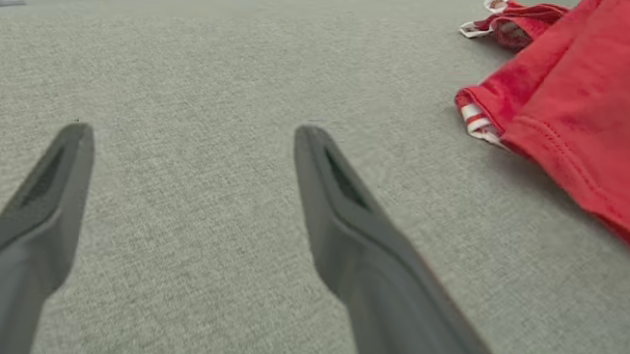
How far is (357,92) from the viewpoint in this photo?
0.318 m

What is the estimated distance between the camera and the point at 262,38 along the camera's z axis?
347 mm

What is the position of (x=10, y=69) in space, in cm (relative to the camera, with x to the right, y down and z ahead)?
(-15.6, -5.5, 23.2)

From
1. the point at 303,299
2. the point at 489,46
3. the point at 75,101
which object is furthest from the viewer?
the point at 489,46

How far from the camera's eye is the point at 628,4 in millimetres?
306

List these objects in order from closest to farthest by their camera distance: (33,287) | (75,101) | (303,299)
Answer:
(33,287)
(303,299)
(75,101)

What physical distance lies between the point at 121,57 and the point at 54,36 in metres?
0.048

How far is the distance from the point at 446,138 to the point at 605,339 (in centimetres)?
11.8

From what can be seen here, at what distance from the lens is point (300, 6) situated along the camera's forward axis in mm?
435

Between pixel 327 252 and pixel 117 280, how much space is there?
0.350 ft

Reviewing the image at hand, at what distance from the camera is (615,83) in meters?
0.295

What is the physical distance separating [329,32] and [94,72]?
193 millimetres

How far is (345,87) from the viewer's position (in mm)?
320

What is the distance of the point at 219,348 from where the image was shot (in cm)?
16.6

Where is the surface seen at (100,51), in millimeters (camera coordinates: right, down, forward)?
(-123, -73, 272)

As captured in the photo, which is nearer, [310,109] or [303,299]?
[303,299]

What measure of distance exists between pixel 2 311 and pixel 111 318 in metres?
0.101

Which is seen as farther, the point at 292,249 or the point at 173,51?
the point at 173,51

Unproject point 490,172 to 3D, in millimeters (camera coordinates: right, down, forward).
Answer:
(90, -4, 300)

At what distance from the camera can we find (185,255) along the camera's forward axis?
18.5cm

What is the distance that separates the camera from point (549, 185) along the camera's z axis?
0.313m

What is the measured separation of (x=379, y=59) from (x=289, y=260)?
21.0 centimetres

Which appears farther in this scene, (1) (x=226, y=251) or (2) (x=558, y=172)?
(2) (x=558, y=172)
